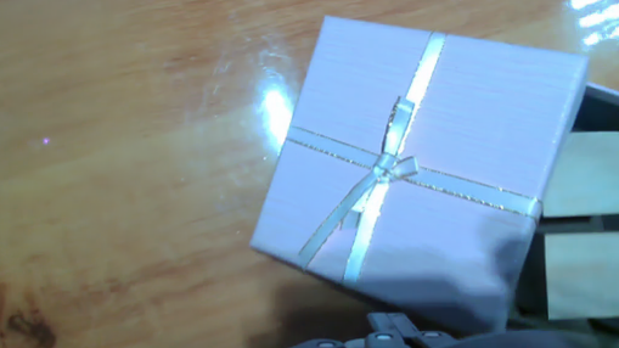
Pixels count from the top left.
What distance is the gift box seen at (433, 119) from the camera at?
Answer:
That's 30.2cm.
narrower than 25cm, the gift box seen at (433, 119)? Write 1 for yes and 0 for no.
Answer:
1
